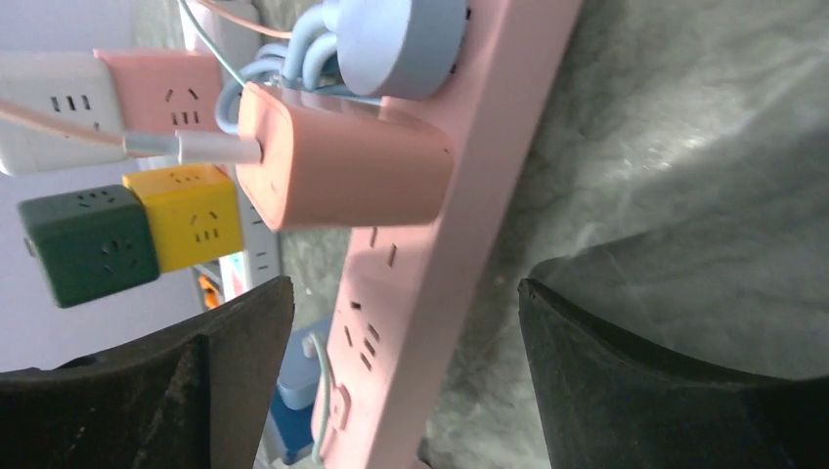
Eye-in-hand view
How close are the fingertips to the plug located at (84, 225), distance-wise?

Around 8.5 inches, I'd say.

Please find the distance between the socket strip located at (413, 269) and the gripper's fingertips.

Something like 1.1 inches.

